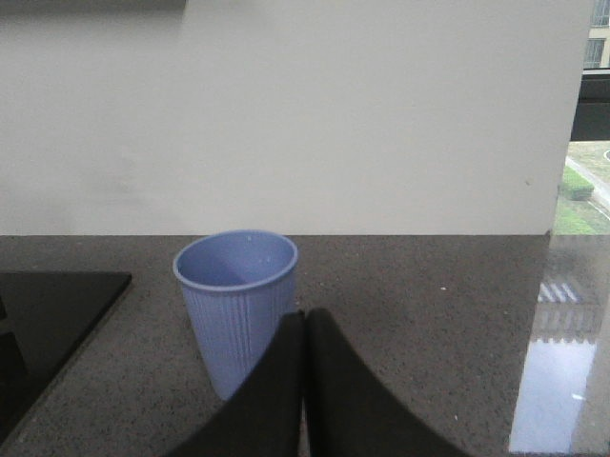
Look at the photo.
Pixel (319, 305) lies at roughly 44.1 cm from the camera.
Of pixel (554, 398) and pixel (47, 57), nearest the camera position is pixel (554, 398).
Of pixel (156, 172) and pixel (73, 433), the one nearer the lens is pixel (73, 433).
